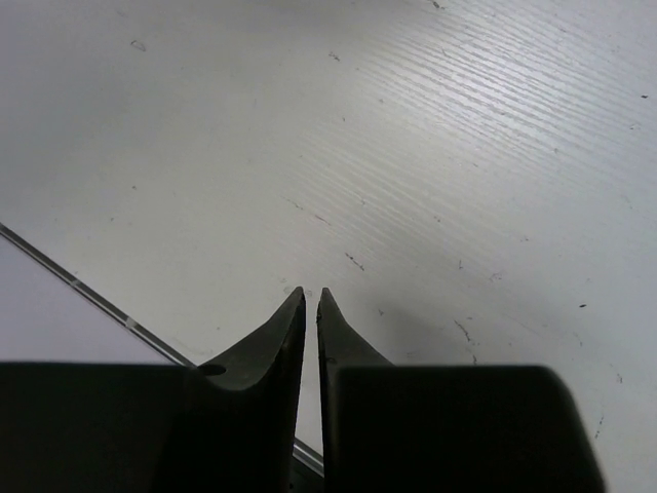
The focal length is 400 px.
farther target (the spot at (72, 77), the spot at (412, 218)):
spot at (72, 77)
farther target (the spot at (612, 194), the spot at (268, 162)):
spot at (268, 162)
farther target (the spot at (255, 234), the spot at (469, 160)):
spot at (255, 234)
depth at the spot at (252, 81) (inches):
10.2
